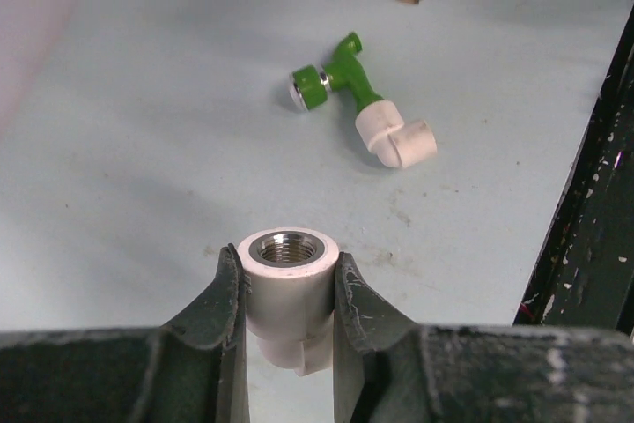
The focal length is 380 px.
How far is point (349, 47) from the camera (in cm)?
36.3
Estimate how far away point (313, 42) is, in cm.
40.5
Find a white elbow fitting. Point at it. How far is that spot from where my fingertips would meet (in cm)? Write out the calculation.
Where the fingertips would meet: at (300, 257), depth ≈ 14.9 cm
White elbow fitting: at (279, 269), depth ≈ 12.6 cm
Forward = object depth - fingertip depth = 12.6 - 14.9 = -2.3 cm
Right of the fingertips ≈ -0.7 cm
Down from the fingertips ≈ 0.1 cm
Straight-line distance = sqrt(forward^2 + right^2 + down^2) = sqrt((-2.3)^2 + (-0.7)^2 + 0.1^2) = 2.4 cm
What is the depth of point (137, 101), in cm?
47.7
